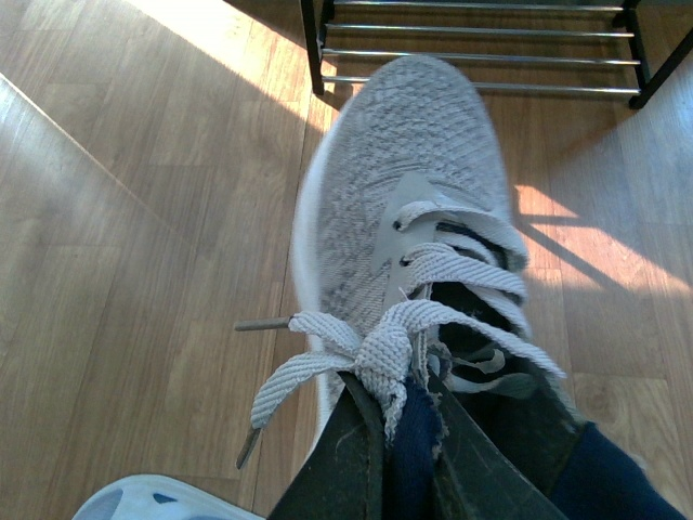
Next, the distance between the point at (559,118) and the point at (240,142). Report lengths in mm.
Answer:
about 488 millimeters
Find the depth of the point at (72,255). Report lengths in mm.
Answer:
about 609 millimeters
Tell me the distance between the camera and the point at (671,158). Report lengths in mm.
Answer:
about 622 millimeters
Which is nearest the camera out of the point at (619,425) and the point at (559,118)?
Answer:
the point at (619,425)
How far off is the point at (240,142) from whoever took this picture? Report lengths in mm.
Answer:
about 659 millimeters
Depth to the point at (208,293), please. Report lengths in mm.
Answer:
about 572 millimeters
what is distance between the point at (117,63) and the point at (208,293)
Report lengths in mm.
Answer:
about 491 millimeters
